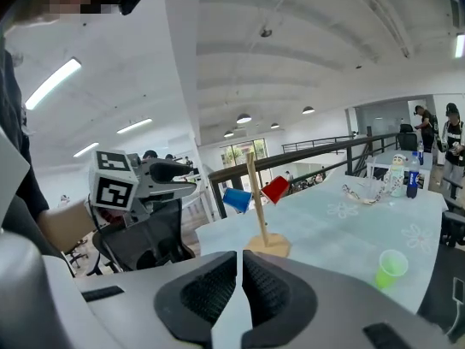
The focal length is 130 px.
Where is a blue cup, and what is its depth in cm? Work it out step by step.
Location: (238, 198)
Edge pixels: (224, 195), (249, 203)
Size in pixels = √((249 − 224)² + (203 − 195)²) = 26 px
Actual size ≈ 7.5 cm
Depth = focal length × actual size ÷ size in pixels = 130 × 7.5 ÷ 26 = 37.5 cm
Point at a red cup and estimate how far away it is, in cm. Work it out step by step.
Location: (279, 186)
Edge pixels: (267, 198), (285, 179)
Size in pixels = √((285 − 267)² + (198 − 179)²) = 26 px
Actual size ≈ 8.0 cm
Depth = focal length × actual size ÷ size in pixels = 130 × 8.0 ÷ 26 = 40.0 cm
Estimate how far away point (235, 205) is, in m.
0.374
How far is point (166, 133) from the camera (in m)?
4.313
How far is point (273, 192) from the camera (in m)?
0.373
